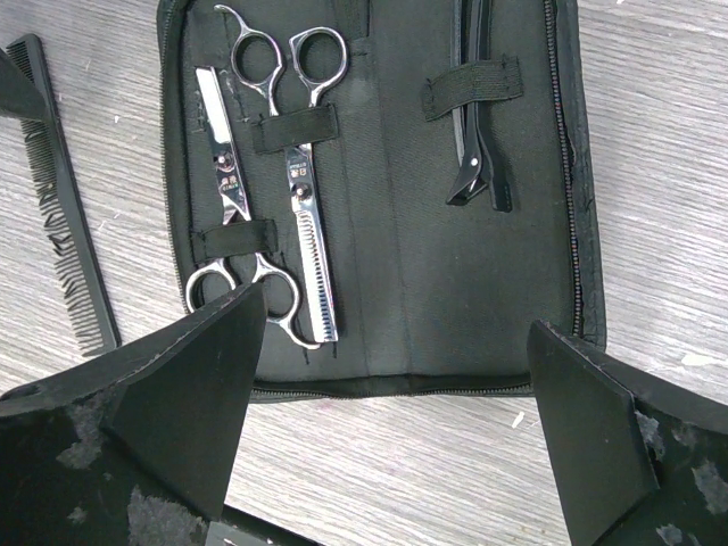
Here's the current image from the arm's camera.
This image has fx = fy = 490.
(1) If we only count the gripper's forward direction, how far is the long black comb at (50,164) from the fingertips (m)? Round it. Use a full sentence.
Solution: Measured along the approach axis, the fingertips are short of the long black comb at (50,164) by 0.13 metres.
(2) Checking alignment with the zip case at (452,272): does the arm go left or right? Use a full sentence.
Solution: Relative to my fingers, the zip case at (452,272) is on my right.
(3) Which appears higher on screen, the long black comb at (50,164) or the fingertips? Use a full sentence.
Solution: The long black comb at (50,164) is higher in the photo.
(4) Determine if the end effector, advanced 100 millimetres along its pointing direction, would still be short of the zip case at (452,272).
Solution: no
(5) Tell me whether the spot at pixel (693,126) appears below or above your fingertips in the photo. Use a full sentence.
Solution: The spot at pixel (693,126) appears above the fingertips in the photo.
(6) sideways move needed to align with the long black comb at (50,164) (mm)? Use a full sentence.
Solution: The horizontal offset in the image from the tool tip to the long black comb at (50,164) is 183 millimetres to the left.
